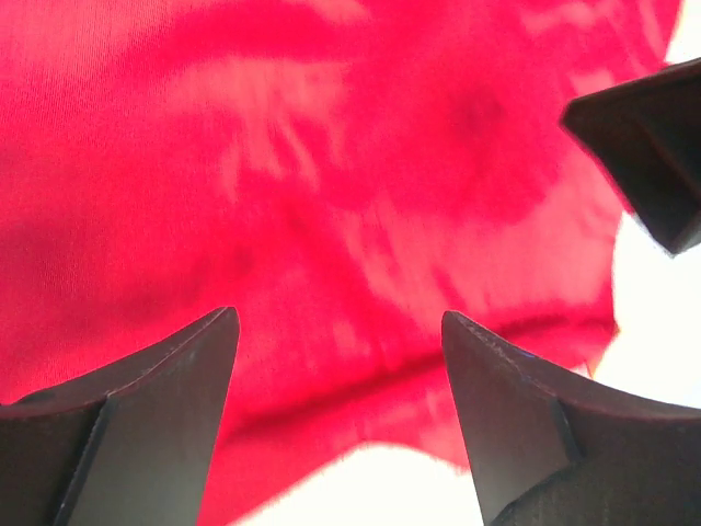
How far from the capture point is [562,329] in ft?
1.067

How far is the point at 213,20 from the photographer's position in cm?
16.9

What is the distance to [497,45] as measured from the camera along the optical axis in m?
0.238

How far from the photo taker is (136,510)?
80mm

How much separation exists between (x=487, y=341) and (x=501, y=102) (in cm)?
18.8

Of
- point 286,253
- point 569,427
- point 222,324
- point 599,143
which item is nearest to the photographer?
point 569,427

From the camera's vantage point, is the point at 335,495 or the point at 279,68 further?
the point at 335,495

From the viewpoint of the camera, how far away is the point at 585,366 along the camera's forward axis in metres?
0.354

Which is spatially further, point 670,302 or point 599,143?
point 670,302

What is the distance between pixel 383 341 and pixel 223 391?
12.9 cm

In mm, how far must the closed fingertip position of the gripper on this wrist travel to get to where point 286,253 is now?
69

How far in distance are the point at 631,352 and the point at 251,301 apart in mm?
364

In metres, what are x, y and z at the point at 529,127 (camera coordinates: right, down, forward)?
(0.116, -0.086, 0.263)

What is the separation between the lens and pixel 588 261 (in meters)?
0.325

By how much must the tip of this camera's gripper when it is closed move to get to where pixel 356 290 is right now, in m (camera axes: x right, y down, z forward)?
(0.009, -0.005, 0.083)

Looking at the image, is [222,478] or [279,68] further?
[222,478]

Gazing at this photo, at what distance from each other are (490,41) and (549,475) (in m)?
0.232

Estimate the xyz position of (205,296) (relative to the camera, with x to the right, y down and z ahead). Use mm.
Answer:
(-62, 13, 194)

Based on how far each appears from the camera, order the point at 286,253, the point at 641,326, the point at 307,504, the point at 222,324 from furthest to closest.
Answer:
1. the point at 641,326
2. the point at 307,504
3. the point at 286,253
4. the point at 222,324

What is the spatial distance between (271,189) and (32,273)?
10.0cm

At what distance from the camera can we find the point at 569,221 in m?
0.303

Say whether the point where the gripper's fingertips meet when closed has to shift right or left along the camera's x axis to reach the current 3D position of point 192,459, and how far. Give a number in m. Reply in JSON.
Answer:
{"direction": "left", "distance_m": 0.036}

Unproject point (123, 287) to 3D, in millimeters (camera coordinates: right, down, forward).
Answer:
(-91, 9, 177)

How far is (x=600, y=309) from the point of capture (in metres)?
0.347

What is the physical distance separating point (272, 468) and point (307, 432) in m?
0.026

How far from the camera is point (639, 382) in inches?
16.12

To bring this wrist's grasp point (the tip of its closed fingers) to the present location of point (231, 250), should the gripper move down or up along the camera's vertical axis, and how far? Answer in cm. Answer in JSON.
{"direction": "up", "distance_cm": 2.6}
